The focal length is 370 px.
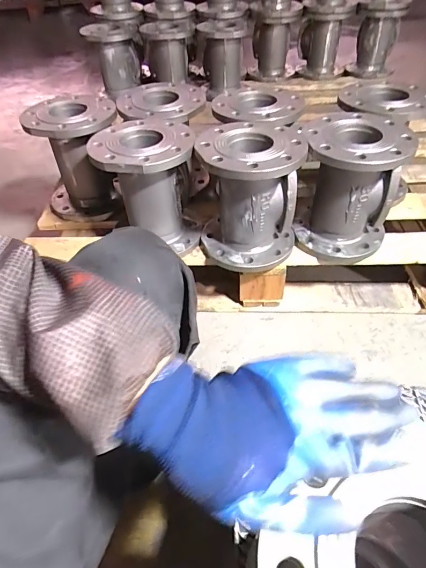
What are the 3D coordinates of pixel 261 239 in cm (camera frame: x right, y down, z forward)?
(9.6, -8.8, 73.9)

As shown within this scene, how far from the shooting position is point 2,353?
0.244 m

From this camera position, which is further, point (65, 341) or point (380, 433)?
point (380, 433)

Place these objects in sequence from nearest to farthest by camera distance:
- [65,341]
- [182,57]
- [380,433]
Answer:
[65,341], [380,433], [182,57]

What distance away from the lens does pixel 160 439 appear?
0.231 metres

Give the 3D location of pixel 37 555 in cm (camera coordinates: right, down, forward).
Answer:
(-14.2, 22.0, 30.2)

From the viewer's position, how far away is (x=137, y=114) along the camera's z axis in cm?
76.9

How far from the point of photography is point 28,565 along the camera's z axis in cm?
29.7

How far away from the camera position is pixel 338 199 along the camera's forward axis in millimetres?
702

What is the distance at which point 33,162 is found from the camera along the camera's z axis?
4.962 ft

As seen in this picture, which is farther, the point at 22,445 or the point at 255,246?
the point at 255,246

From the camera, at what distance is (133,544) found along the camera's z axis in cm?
58.9

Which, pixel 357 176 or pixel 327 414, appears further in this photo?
pixel 357 176

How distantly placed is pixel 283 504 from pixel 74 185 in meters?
0.805

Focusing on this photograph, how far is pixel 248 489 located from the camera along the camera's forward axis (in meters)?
0.223

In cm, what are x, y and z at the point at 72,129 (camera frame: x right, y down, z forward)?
(-27.2, -29.8, 71.9)

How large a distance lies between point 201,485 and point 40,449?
0.470 feet

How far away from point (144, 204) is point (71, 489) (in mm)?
521

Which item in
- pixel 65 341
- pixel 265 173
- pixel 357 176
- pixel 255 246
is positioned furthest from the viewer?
pixel 255 246

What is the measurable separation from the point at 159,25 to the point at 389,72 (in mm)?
892

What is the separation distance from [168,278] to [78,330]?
123 millimetres

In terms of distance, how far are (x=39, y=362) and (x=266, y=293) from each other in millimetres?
659

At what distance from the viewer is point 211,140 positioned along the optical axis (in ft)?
2.174
